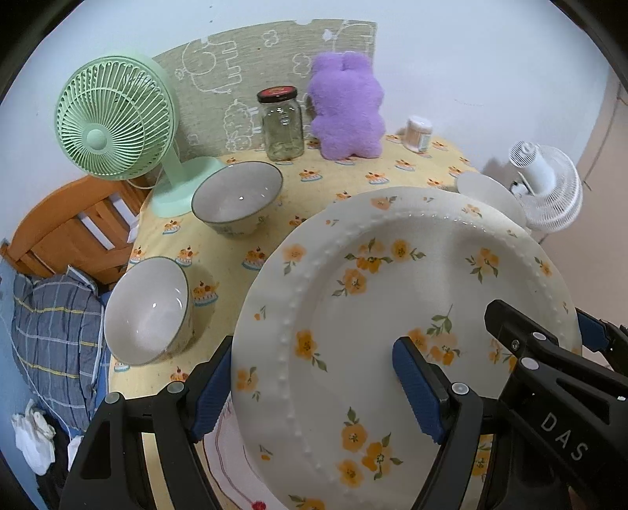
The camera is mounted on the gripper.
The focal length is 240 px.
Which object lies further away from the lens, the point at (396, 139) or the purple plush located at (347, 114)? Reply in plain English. The point at (396, 139) is deeper.
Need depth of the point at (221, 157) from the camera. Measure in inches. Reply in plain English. That's 17.9 inches.
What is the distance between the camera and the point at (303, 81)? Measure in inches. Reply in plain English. 14.4 inches, roughly.
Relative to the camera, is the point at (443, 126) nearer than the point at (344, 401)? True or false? false
